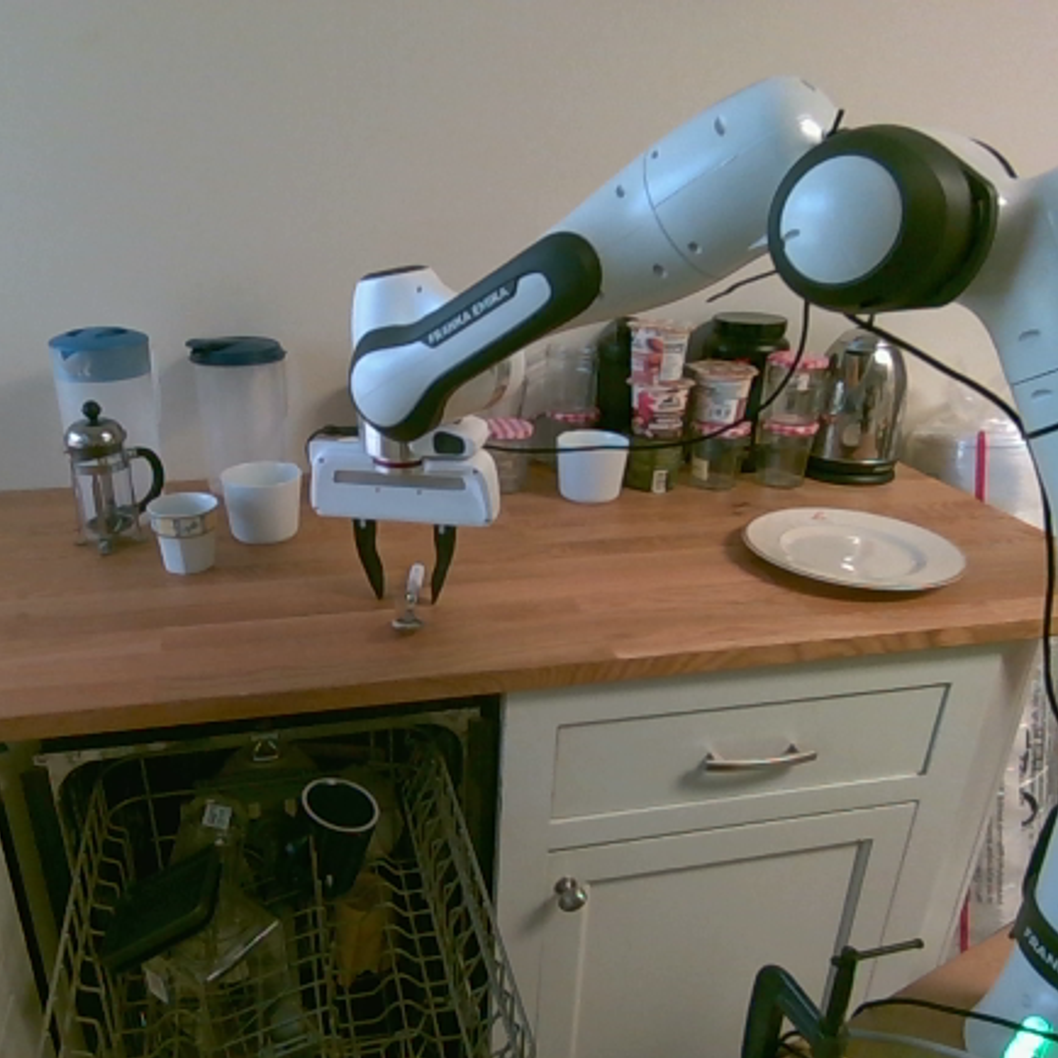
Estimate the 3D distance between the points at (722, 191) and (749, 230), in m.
0.034
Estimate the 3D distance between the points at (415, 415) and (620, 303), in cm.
19.0
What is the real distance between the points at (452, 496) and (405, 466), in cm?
5.6
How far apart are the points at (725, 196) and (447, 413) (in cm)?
28.4
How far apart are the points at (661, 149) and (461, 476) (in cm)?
38.2
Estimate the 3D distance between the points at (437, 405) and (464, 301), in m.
0.091
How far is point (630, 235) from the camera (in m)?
0.699
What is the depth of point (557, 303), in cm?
72.1
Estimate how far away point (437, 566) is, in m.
1.046
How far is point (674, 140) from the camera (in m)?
0.676
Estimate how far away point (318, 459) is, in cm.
102.3
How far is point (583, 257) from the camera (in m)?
0.706
